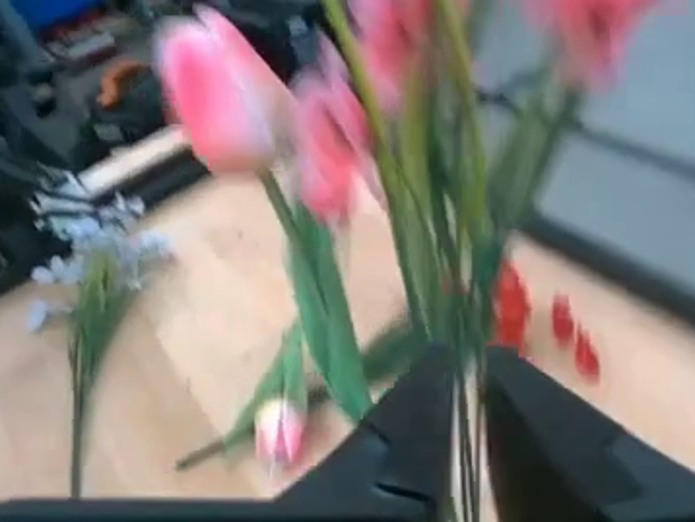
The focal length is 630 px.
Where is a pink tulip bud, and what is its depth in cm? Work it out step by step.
Position in the image: (278, 420)
Opposite edges: (279, 400), (279, 464)
Span in pixels = 464 - 400 = 64 px
Actual span ≈ 4.3 cm
Depth = focal length × actual span / span in pixels = 630 × 4.3 / 64 = 42.3 cm
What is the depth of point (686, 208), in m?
1.828
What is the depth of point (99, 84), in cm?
185.8
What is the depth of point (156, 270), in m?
0.652
